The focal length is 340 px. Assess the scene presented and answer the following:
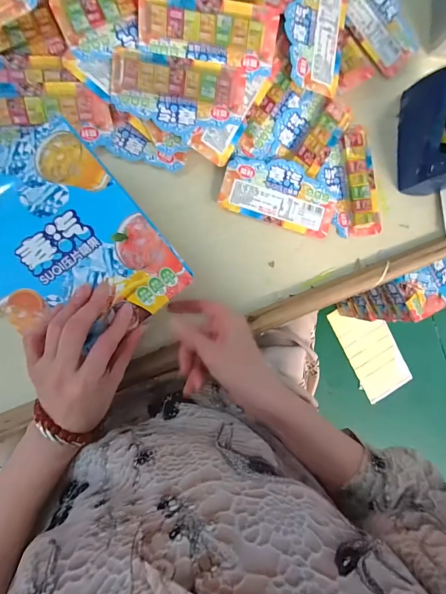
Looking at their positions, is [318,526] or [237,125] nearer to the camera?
[318,526]

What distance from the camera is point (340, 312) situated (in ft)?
3.524

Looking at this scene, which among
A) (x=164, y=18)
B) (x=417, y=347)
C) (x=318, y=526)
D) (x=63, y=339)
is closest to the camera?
(x=318, y=526)

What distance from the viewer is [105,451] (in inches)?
12.00

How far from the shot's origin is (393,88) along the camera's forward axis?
436mm

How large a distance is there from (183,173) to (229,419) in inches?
11.37

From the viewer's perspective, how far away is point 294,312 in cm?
42.7

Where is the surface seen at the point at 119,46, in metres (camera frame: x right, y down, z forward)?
(-0.112, -0.271, 0.355)

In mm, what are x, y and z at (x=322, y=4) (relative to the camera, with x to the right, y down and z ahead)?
(121, -354, 389)

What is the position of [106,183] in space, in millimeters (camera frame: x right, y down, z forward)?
(-108, -106, 311)

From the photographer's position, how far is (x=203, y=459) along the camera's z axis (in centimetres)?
25.2

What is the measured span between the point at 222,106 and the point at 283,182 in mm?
113

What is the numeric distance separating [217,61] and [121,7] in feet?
0.359

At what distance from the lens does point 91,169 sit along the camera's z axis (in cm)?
30.7

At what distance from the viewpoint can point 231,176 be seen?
40.7cm

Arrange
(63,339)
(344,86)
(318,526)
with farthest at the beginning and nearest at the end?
(344,86), (63,339), (318,526)

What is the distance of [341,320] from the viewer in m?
1.082

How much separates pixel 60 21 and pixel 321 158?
328 mm

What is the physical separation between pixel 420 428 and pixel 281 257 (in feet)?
3.463

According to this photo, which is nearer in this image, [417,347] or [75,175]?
[75,175]

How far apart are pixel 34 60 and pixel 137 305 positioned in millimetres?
291

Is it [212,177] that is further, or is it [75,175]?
[212,177]

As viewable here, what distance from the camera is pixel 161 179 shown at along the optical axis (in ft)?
1.351
